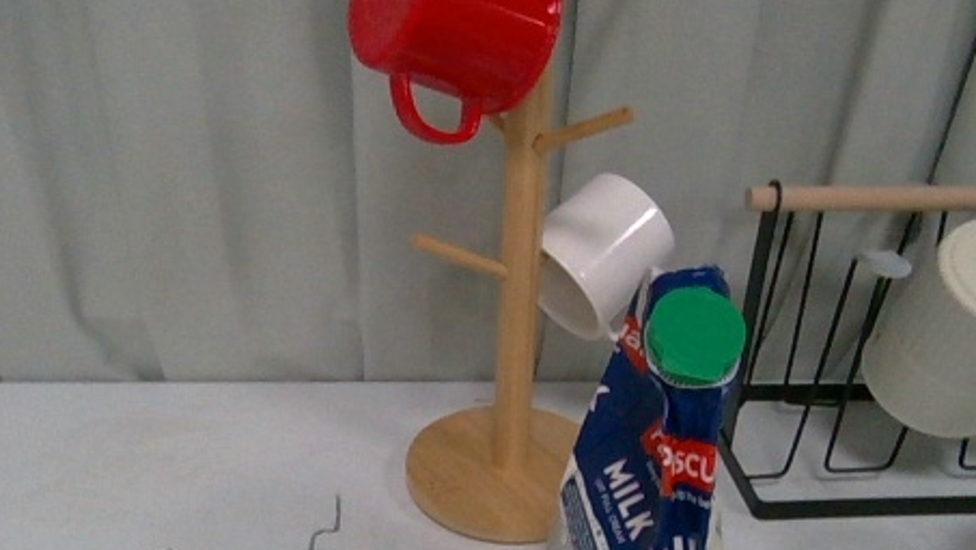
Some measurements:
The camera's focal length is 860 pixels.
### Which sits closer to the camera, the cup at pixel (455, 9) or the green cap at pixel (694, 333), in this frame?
the green cap

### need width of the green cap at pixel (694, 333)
0.029 meters

